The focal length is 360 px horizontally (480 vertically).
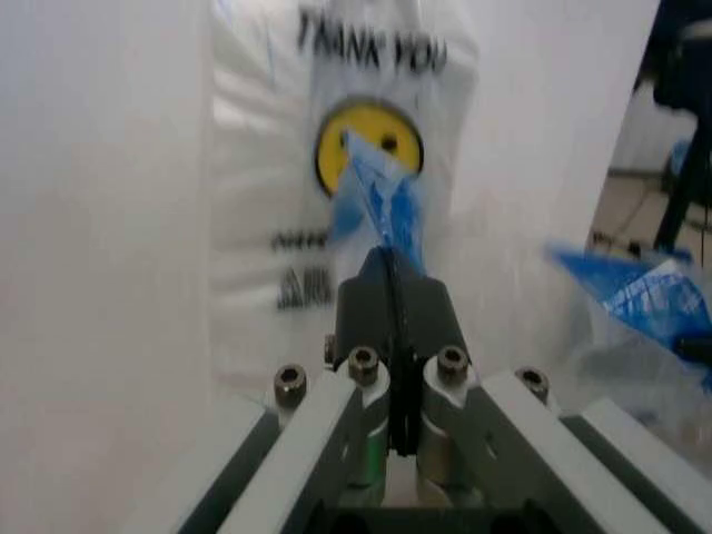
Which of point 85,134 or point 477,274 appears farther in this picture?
point 477,274

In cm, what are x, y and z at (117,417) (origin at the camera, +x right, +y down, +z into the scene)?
(-23.9, 11.3, 36.0)

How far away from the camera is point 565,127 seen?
0.54 meters

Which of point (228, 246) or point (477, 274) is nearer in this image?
point (228, 246)

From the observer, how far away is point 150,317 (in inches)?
13.59

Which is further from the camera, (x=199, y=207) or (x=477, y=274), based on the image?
(x=477, y=274)

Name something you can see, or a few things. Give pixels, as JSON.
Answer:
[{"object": "blue handle", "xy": [384, 200]}]

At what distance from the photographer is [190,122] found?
31.4cm

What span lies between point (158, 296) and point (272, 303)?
108 mm

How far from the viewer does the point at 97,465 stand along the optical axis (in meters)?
0.36

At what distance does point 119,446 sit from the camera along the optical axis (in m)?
0.37

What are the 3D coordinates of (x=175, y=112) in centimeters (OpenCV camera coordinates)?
(-15.3, -10.1, 30.6)

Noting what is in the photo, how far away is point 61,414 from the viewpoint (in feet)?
1.10

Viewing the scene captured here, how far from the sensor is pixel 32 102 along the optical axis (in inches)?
10.40

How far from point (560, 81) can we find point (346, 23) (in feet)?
1.13

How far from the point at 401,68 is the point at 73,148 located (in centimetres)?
29.8

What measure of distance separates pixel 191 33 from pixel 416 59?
21.2 cm

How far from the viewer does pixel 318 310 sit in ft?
1.37
